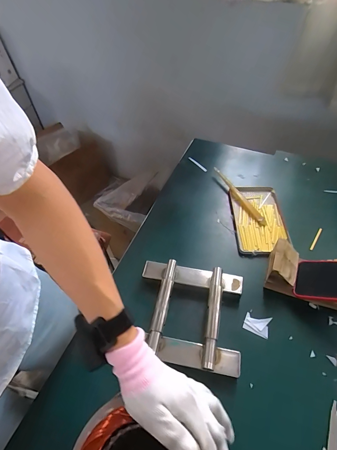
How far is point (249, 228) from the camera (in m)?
0.618
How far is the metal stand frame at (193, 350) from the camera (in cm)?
47.2
